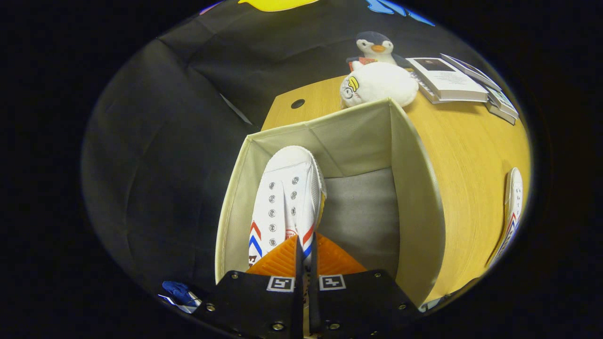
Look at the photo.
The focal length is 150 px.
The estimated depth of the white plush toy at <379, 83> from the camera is 239 mm.
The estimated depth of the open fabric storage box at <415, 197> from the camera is 123 mm.
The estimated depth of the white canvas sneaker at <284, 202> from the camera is 150 mm.
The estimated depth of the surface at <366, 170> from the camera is 268 mm.
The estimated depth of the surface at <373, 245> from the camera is 220 mm.
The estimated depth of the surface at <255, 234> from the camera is 144 mm.
